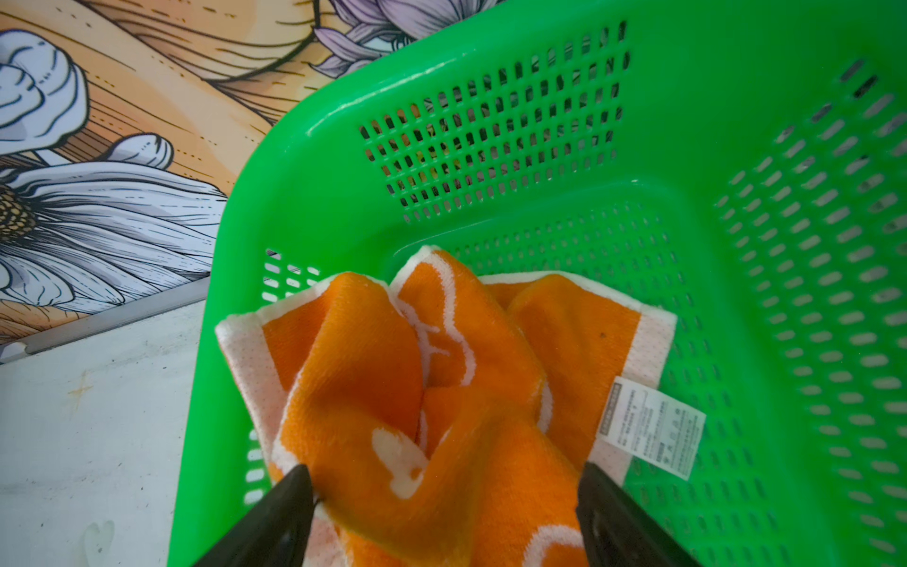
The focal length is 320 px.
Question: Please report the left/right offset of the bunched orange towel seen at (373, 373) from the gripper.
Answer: left 2.8 cm

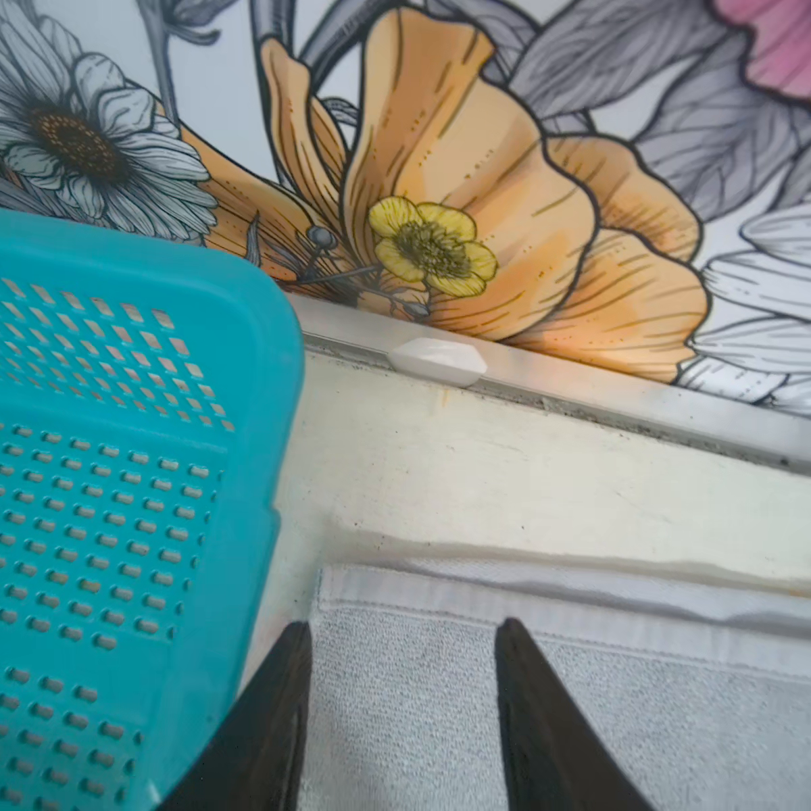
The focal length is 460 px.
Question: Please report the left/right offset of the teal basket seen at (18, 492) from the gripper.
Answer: left 18.0 cm

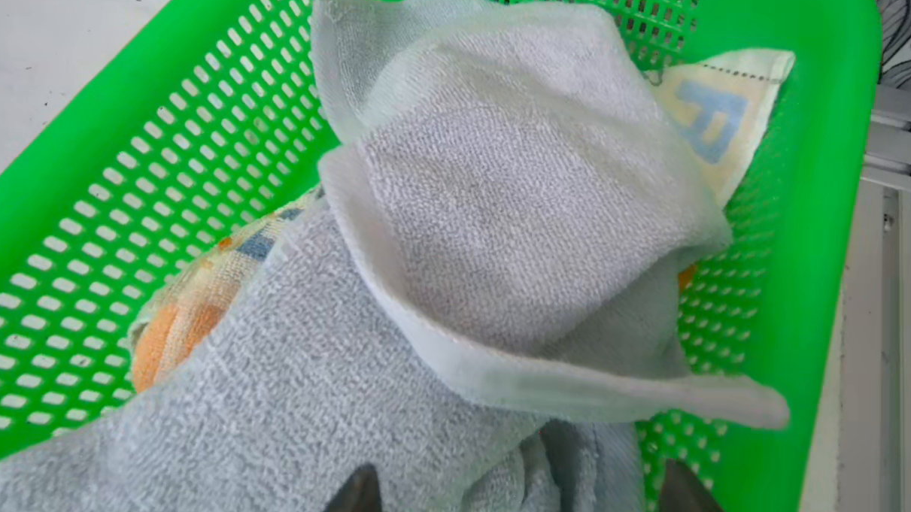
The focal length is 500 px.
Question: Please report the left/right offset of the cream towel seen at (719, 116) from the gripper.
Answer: right 10.0 cm

